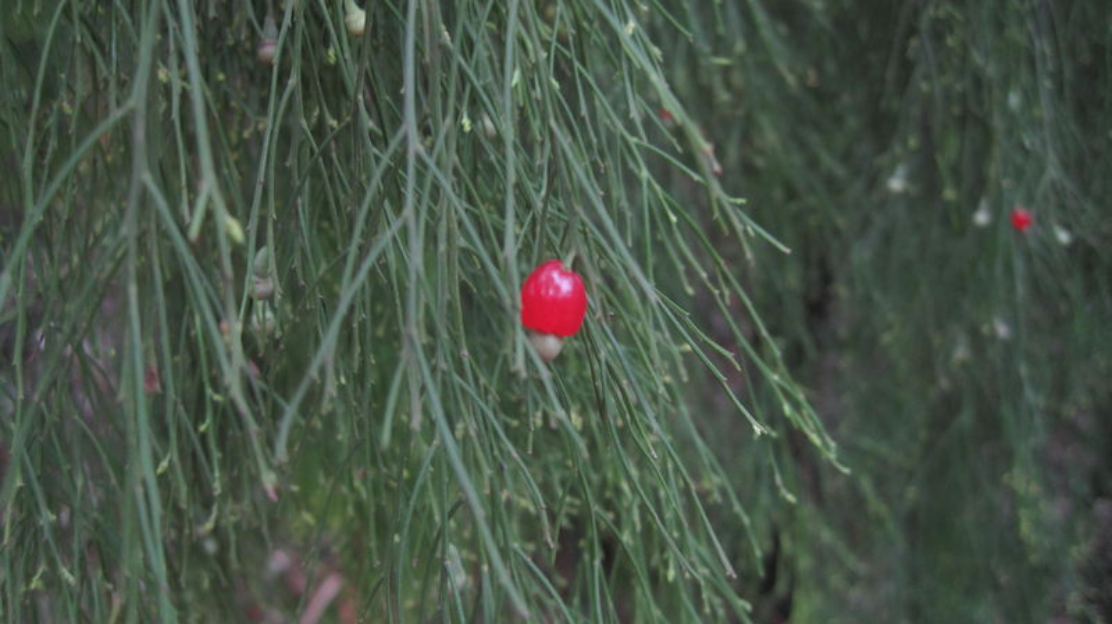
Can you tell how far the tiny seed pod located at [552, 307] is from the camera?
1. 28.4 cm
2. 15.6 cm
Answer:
2
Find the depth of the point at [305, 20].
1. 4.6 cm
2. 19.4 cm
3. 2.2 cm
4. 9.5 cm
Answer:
2
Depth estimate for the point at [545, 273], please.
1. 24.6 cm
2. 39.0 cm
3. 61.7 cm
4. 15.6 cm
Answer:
4
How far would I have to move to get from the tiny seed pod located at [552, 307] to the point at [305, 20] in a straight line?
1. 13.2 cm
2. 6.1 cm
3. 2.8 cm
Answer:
2
